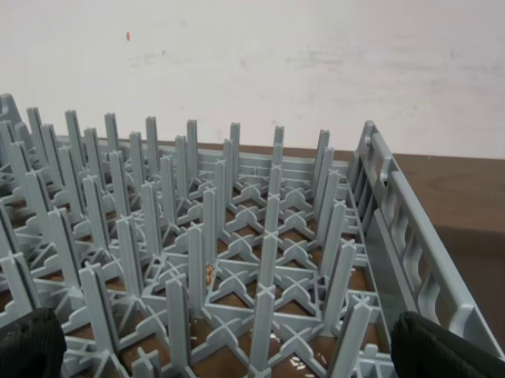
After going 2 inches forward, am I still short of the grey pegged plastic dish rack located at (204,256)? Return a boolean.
true
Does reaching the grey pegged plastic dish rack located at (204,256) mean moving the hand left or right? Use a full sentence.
Relative to the gripper, the grey pegged plastic dish rack located at (204,256) is on the left.
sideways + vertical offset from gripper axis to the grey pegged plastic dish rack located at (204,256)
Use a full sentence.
Aligning the claw with the grey pegged plastic dish rack located at (204,256) in the tool frame takes 0.7 inches to the left and 3.2 inches down.
